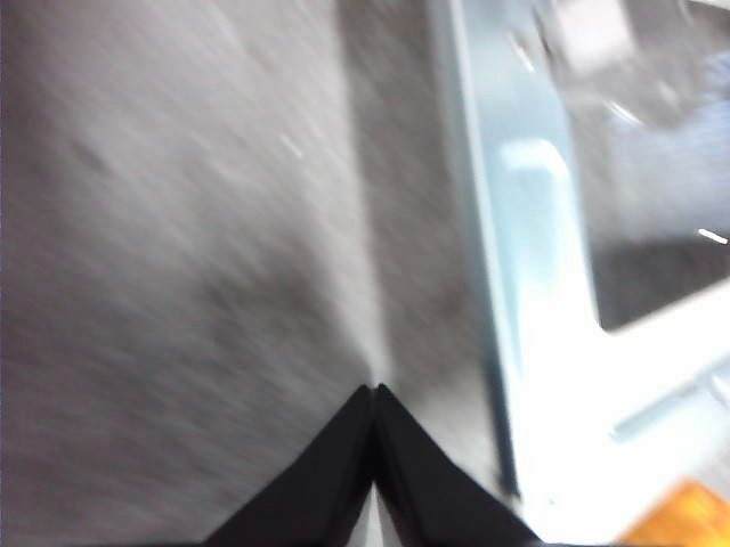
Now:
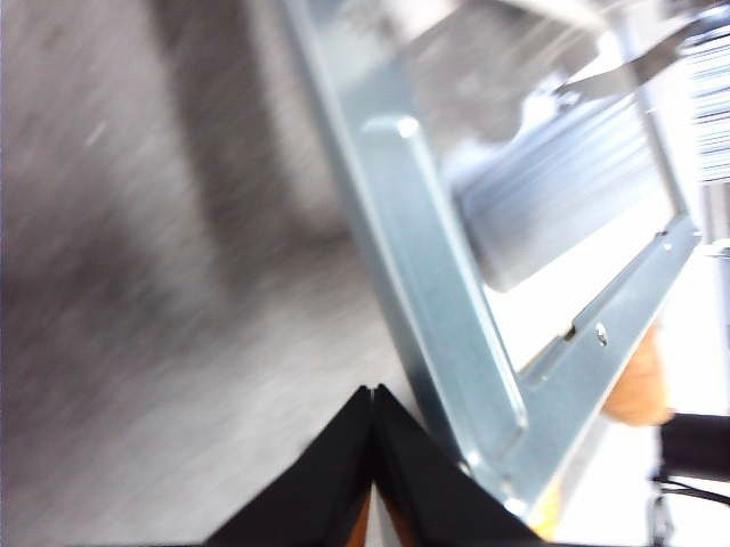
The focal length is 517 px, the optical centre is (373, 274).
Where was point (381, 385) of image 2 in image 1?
on the gripper
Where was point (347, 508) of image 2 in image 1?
on the gripper
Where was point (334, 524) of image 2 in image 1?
on the gripper
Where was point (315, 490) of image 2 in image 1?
on the gripper
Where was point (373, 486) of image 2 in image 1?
on the gripper
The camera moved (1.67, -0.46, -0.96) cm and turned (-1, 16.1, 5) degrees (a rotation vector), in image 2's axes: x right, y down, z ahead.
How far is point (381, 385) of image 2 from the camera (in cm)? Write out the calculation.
Same point in image 1: it moves with the camera, so can't triangulate
Depth ≈ 11.8 cm
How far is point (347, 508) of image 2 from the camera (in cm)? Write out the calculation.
Same point in image 1: it moves with the camera, so can't triangulate
Depth ≈ 8.7 cm
